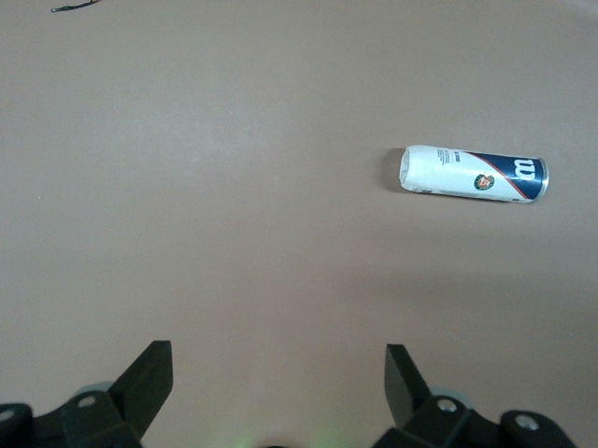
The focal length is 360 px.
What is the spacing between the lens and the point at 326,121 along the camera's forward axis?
0.620 meters

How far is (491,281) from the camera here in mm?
651

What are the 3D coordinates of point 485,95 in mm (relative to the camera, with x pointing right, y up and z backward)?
(310, 224, -607)

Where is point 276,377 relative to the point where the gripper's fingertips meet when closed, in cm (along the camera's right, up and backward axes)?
(-3.9, -22.3, -52.5)

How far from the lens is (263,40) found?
604 mm

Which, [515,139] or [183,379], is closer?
[515,139]

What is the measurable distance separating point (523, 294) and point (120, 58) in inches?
32.49

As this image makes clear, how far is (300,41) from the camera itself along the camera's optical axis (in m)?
0.603

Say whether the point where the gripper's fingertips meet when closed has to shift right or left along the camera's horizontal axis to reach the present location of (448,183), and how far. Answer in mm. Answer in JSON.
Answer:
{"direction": "right", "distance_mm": 239}

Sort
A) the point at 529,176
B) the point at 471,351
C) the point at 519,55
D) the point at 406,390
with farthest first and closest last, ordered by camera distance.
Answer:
the point at 471,351 → the point at 519,55 → the point at 529,176 → the point at 406,390

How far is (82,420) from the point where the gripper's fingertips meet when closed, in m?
0.085

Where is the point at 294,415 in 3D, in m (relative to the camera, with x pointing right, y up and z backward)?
(-0.014, -0.365, -0.699)

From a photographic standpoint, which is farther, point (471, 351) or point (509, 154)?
point (471, 351)

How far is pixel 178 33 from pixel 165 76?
7.4cm

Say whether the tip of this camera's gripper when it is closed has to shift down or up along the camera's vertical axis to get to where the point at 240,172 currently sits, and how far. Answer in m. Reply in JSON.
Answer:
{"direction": "up", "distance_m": 0.160}

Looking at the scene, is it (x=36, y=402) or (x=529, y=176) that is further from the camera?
(x=36, y=402)

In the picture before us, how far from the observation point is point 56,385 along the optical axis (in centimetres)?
70.3

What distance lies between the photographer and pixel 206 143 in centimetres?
63.1

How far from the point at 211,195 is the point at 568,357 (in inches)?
28.26

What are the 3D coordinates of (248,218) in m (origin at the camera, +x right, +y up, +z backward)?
(-0.096, 0.016, -0.648)

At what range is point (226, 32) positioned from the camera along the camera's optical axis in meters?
0.604

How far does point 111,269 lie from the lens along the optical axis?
2.194 feet

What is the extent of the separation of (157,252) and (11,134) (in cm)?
32.8

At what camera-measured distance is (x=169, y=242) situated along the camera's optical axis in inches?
25.92

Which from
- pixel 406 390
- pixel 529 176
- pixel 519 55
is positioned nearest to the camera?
pixel 406 390

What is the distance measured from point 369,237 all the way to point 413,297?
13.8 cm

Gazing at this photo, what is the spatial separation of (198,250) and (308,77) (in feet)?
1.180
